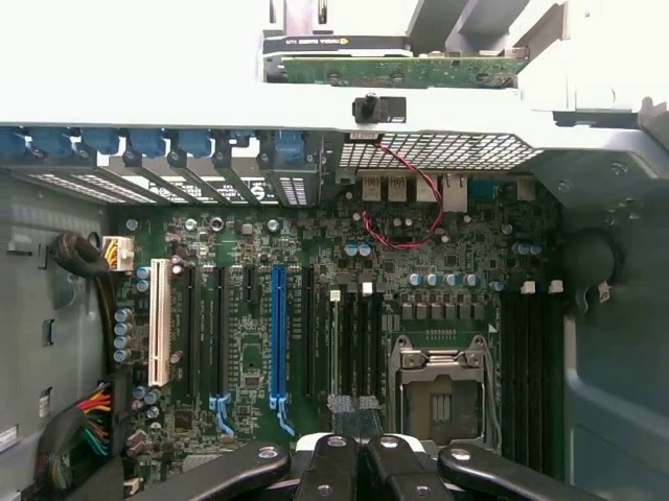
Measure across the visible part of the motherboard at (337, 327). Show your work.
True size ~ 27.4 cm
Edge pixels: (116, 348), (499, 312)
Size in pixels = sqrt((499 - 116)**2 + (348 - 312)**2) = 385 px
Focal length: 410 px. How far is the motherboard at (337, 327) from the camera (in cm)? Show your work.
Depth = focal length * true size / size in pixels = 410 * 27.4 / 385 = 29.2 cm
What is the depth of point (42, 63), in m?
0.30
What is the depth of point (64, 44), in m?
0.31
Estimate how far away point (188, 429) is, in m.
0.29
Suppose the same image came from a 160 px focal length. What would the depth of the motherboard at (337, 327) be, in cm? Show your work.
Depth = focal length * true size / size in pixels = 160 * 27.4 / 385 = 11.4 cm
